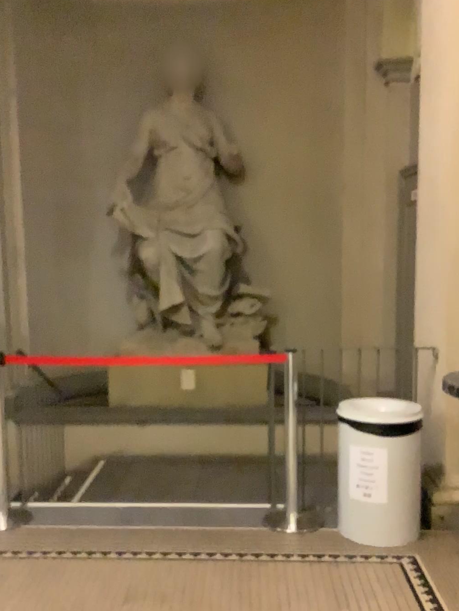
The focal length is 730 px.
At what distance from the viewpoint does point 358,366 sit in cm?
444

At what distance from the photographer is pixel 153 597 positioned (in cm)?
327

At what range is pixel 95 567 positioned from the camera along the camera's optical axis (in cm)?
360

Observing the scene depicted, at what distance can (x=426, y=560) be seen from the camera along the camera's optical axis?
12.0 ft

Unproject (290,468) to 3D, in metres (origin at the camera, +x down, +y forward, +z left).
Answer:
(0.92, 4.11, -0.34)

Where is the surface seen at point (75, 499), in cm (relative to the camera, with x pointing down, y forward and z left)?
(121, 450, 96)

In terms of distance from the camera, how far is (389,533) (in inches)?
152

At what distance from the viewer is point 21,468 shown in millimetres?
4809

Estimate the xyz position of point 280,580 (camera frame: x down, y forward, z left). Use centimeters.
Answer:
(131, 345, -24)

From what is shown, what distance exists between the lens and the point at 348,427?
3.96m

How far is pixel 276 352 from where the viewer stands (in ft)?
14.1

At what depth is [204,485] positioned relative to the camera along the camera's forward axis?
4715 millimetres
